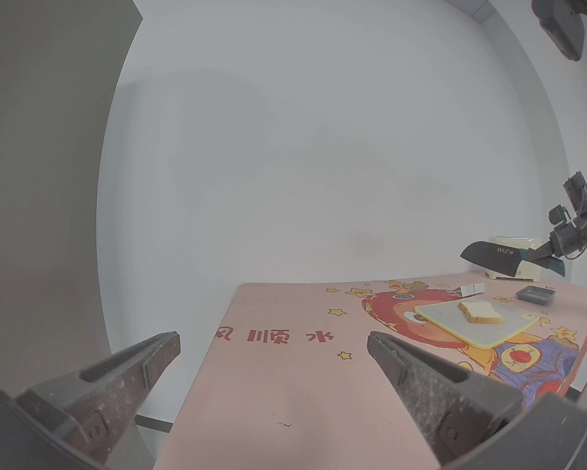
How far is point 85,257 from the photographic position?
31.8 centimetres

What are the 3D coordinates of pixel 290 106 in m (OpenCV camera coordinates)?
(0.000, -0.443, 0.626)

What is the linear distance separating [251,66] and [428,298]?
94.6 cm

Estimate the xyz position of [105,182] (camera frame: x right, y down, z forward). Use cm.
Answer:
(-67.9, -19.9, 52.8)

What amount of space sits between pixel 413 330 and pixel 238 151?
25.75 inches

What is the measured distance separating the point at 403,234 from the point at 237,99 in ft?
2.481

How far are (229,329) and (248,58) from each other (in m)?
0.892

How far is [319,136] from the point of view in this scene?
64.1cm

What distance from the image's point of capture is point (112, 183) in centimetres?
53.3

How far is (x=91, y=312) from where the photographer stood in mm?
323

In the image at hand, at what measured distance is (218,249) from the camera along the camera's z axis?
0.599 meters

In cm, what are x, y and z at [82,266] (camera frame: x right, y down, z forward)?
(-48.6, 7.2, 30.9)

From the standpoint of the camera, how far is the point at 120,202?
0.541 m

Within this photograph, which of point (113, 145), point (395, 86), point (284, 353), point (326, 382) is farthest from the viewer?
point (395, 86)

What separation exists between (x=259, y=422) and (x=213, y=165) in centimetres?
64.3

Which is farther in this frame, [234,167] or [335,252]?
[335,252]

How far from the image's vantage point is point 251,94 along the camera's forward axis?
1.988 feet

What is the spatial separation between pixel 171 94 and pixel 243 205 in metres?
0.516

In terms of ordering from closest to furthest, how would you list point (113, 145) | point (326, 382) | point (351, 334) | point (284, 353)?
point (326, 382), point (284, 353), point (351, 334), point (113, 145)

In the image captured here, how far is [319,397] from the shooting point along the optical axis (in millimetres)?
173

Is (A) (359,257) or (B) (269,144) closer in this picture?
(B) (269,144)

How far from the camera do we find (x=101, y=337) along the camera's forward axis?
344 mm
